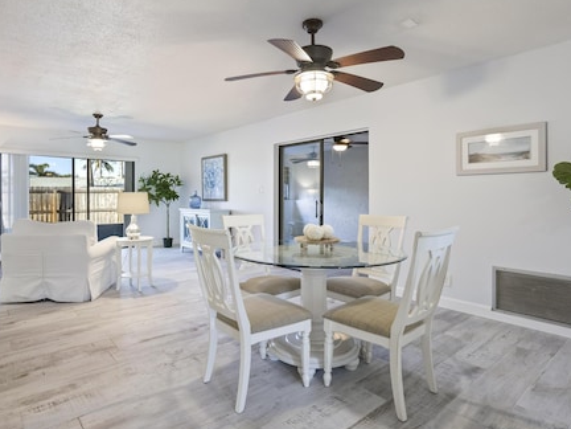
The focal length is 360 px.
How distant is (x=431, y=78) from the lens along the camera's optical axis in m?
3.84

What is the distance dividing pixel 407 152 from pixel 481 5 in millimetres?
1835

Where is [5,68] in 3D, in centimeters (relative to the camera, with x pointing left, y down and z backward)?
(272, -142, -337)

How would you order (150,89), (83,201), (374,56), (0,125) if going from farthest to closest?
(83,201) > (0,125) > (150,89) > (374,56)

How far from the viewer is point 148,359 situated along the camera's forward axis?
256 centimetres

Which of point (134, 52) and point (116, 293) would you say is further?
point (116, 293)

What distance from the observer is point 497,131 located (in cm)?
343

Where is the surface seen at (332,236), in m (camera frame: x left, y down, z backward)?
(-0.35, 0.16, -2.80)

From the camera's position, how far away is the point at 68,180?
6964 millimetres

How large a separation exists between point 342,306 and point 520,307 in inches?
81.6

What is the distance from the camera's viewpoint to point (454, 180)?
375 cm

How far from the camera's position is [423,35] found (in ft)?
9.30

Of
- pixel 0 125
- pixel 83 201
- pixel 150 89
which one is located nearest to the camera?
pixel 150 89

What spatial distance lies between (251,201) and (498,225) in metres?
3.93

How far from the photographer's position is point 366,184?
212 inches

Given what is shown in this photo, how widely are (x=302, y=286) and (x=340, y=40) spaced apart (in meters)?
1.95

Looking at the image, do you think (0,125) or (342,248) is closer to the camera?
(342,248)

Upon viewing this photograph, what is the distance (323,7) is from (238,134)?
14.4ft

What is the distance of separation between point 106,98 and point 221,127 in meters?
2.35

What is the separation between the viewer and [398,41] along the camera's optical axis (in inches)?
116

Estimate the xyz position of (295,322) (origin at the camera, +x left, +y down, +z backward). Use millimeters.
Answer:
(-53, 628, -2153)

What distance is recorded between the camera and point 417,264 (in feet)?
5.89

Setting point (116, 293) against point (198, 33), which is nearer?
point (198, 33)
